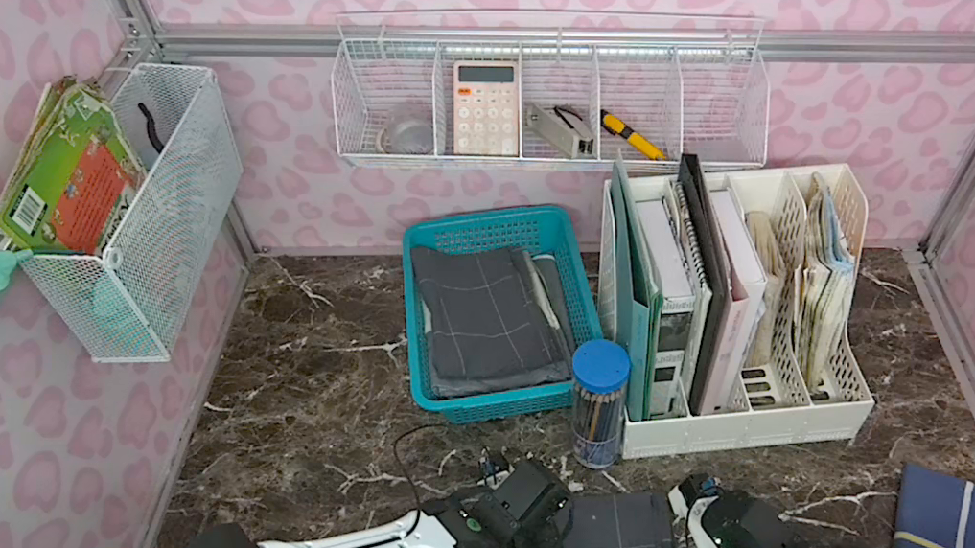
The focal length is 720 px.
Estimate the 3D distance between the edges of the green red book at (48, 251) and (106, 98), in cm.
17.0
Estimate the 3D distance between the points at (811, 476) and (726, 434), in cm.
12.9
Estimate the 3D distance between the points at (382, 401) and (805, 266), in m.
0.61
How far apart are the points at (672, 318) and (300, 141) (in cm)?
64.9
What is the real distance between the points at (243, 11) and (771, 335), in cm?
84.4
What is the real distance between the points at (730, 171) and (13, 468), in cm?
89.6
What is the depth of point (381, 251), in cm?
125.1
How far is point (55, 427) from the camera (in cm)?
82.3
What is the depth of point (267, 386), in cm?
106.2
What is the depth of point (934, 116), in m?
1.09
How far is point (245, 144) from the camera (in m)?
1.11
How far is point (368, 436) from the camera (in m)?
1.01
